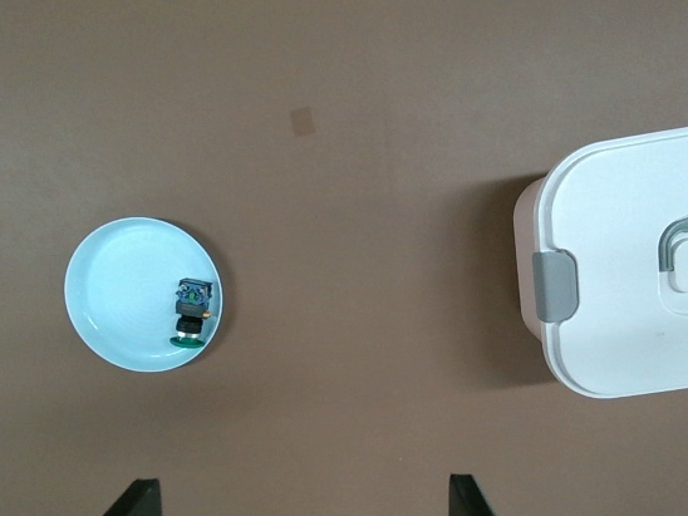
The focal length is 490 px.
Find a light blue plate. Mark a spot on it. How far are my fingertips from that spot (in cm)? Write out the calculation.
Where the fingertips would meet: at (308, 485), depth ≈ 16.4 cm
Light blue plate: at (127, 268), depth ≈ 58.3 cm
Ahead = object depth − fingertip depth = 58.3 − 16.4 = 41.9 cm
Right of the fingertips ≈ -24.4 cm
Down from the fingertips ≈ -10.3 cm
Straight-line distance = √(ahead² + right² + down²) = √(41.9² + (-24.4)² + (-10.3)²) = 49.6 cm
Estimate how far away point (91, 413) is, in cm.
61.8
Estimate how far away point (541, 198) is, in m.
0.429
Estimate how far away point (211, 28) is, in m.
0.535
